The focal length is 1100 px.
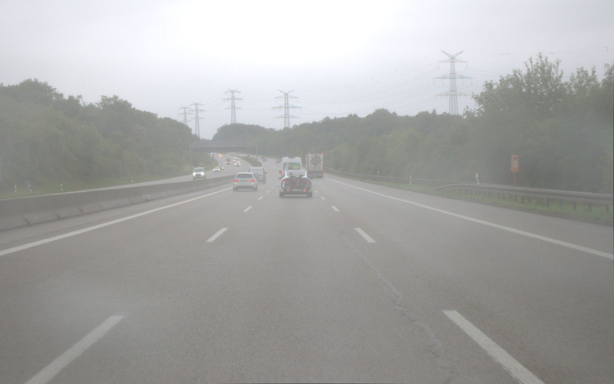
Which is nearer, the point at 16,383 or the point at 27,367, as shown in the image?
the point at 16,383

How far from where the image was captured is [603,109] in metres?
49.3

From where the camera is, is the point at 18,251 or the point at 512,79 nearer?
the point at 18,251

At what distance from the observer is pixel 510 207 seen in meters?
46.0

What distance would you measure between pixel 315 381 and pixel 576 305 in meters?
5.54

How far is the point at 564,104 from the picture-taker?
2563 inches

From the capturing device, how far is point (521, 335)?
413 inches

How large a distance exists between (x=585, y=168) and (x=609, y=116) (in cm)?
528

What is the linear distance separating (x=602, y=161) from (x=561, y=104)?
13.7 meters

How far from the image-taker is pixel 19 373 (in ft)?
27.1

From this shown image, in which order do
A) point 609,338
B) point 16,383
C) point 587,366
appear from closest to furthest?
point 16,383
point 587,366
point 609,338

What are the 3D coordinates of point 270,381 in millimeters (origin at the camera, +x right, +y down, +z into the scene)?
(-254, 1412, 8061)

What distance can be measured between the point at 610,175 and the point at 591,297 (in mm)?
38954

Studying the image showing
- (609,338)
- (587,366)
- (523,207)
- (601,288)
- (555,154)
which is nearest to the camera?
(587,366)

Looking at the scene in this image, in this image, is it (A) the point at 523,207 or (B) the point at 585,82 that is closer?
(A) the point at 523,207

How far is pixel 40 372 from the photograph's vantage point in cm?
841

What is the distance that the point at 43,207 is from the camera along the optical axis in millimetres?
32248

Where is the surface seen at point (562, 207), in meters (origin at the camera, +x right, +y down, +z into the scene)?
(9.39, 0.69, 39.97)

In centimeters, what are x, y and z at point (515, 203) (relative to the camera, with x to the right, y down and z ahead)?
(888, 65, 4619)

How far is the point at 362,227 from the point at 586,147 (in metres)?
28.4

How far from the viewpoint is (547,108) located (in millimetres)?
65369

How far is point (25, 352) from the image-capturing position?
30.7 ft

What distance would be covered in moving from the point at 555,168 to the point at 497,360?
52388 mm
